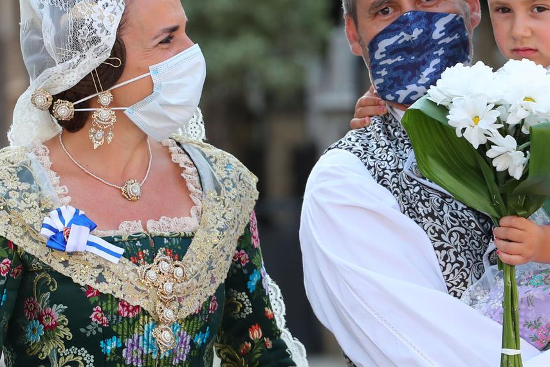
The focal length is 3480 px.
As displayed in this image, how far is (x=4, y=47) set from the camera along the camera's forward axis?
210 feet

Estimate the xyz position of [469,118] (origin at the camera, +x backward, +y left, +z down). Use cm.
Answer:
(-613, -34, -11)

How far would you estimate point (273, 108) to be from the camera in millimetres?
37397

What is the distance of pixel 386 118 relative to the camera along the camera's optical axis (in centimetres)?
746

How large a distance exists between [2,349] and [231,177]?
35.3 inches

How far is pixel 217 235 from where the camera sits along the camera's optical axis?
23.7 ft

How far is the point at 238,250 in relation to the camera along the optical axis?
296 inches

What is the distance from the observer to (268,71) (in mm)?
37360

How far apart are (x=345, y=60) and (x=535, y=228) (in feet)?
95.2

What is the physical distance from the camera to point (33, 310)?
680 centimetres

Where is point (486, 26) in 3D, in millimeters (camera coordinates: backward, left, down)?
(-36882, -2248, -1664)

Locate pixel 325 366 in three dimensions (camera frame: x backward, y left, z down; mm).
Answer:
(-31689, -463, 1665)

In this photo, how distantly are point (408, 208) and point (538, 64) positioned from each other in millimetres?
492

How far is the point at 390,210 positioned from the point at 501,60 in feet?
84.4

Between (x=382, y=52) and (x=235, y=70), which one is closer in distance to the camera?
(x=382, y=52)

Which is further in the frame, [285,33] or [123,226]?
[285,33]

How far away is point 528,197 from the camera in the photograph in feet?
20.6

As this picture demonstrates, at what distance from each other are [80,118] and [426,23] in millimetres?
771

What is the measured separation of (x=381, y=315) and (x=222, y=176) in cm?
91

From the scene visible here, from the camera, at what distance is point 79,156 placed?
7073mm
